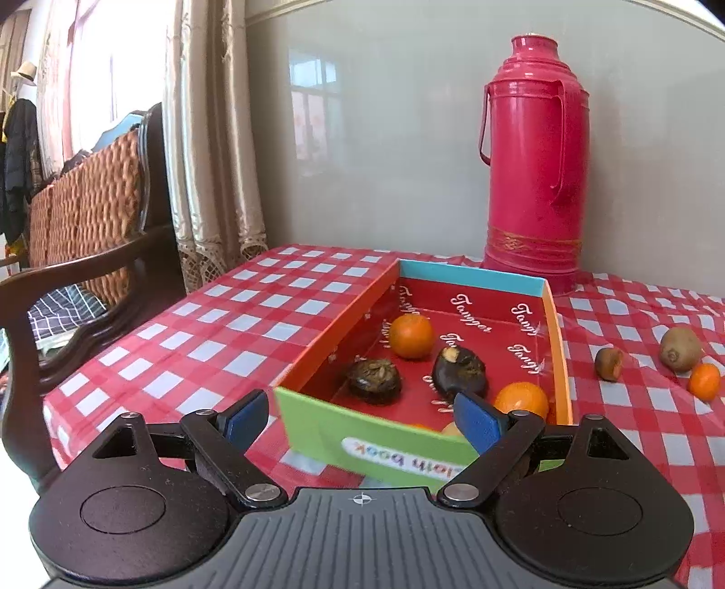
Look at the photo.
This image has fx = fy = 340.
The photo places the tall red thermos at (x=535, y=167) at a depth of 13.6 inches.
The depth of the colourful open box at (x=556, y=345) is 8.6 inches.
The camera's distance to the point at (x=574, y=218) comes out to 14.3 inches.
